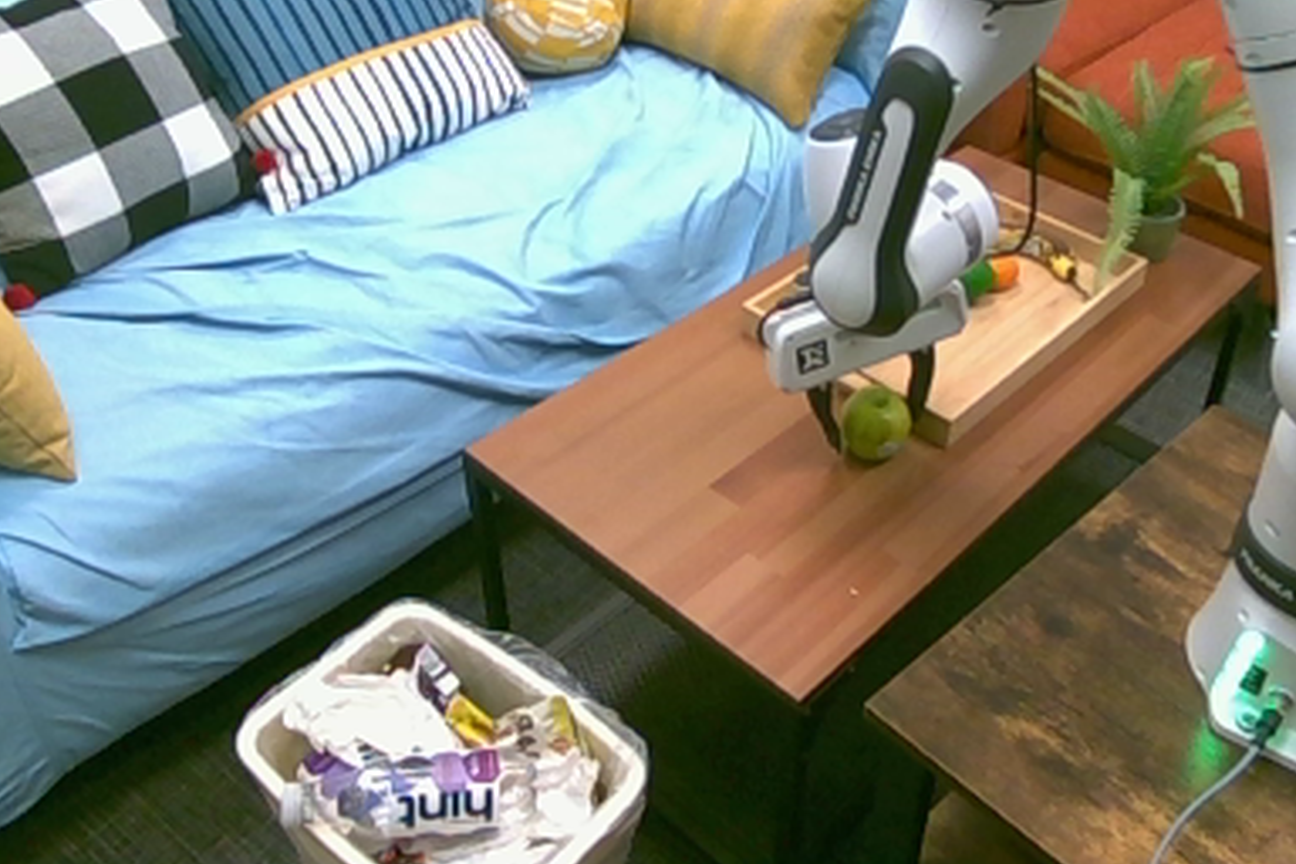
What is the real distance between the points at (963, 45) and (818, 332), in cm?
36.3
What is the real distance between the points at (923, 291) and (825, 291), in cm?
7.9
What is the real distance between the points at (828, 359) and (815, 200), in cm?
16.8
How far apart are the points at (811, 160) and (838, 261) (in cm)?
12.4
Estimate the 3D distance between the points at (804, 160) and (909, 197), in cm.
17.4
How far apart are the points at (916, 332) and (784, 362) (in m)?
0.135
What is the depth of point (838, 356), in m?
1.256
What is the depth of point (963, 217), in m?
1.099
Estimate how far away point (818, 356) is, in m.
1.248
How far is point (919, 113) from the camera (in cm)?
97.0
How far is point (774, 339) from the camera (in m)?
1.231
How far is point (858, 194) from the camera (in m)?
1.029
